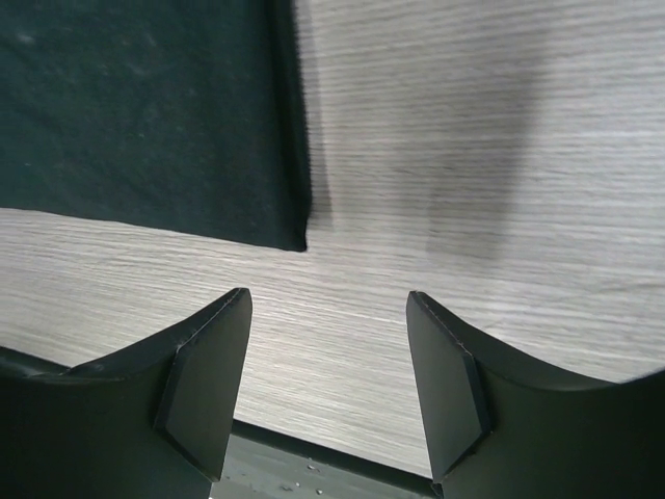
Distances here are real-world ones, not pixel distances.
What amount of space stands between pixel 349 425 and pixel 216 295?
0.364ft

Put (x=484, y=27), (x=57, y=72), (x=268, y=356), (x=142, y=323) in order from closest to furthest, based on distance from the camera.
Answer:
(x=484, y=27), (x=57, y=72), (x=268, y=356), (x=142, y=323)

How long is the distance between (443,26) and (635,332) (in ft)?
0.421

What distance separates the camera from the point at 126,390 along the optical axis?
6.1 centimetres

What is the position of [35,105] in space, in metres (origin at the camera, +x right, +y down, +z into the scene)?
(-0.140, -0.068, 0.189)

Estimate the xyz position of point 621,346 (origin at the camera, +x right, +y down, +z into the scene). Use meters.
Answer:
(0.109, 0.037, 0.153)

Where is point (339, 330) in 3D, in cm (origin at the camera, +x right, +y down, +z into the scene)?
(0.3, 4.1, 20.7)

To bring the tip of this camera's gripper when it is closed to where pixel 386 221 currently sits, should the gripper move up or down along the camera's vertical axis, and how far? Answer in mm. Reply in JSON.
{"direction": "up", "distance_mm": 29}

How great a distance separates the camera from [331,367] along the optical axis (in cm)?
22.3

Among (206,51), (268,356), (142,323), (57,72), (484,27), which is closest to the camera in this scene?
(484,27)

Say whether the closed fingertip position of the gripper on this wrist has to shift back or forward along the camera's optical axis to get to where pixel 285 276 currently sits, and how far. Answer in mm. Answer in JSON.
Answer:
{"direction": "forward", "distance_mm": 53}

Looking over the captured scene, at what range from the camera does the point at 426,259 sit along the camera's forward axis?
16.7 cm

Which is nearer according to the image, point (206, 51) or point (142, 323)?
point (206, 51)

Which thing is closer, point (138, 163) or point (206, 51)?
point (206, 51)

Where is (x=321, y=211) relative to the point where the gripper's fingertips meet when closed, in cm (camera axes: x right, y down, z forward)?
(-0.3, -3.4, 2.6)

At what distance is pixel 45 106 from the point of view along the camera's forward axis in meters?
0.187

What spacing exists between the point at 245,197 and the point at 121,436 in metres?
0.113

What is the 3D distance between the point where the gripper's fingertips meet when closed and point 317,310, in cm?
5.8

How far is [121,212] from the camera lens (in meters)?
0.192

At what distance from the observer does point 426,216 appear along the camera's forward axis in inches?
6.22

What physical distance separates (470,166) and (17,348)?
1.457 feet

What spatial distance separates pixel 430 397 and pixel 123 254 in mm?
208

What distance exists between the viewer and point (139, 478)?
0.233 ft

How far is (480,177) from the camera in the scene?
143 mm

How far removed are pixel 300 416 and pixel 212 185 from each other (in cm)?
16.4

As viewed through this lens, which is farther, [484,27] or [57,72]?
[57,72]

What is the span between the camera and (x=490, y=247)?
0.154 m
